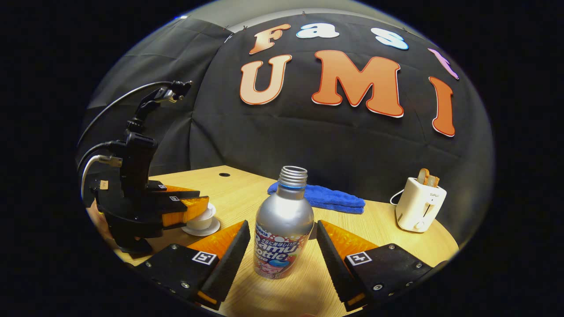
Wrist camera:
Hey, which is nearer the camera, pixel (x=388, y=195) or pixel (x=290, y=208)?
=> pixel (x=290, y=208)
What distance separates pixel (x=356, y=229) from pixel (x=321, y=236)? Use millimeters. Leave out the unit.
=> 292
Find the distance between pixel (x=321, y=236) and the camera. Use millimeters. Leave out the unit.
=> 120
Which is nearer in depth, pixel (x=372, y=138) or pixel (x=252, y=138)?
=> pixel (x=372, y=138)
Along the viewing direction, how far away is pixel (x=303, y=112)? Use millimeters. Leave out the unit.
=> 533
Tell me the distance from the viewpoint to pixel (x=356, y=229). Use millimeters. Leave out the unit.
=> 319
